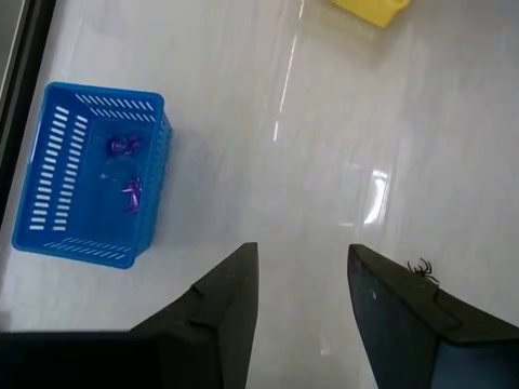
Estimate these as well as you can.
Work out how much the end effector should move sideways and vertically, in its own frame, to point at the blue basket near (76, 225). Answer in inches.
8.2 in to the left; 3.5 in down
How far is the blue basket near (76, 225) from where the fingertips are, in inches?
12.5 in
